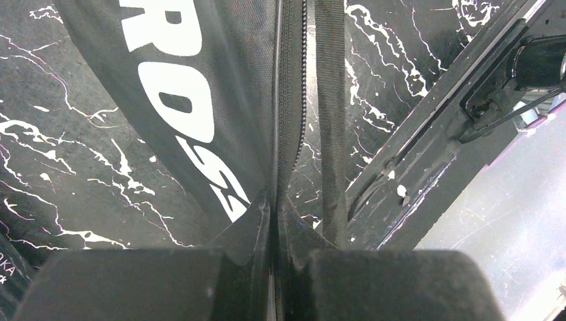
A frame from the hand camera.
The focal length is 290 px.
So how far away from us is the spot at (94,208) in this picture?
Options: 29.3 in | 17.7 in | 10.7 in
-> 10.7 in
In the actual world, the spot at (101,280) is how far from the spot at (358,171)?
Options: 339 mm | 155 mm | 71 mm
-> 339 mm
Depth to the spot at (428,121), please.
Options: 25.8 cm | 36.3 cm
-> 36.3 cm
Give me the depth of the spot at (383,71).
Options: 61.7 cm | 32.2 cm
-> 32.2 cm
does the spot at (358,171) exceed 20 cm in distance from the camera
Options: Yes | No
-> Yes
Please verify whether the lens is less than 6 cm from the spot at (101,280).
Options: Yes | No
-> Yes
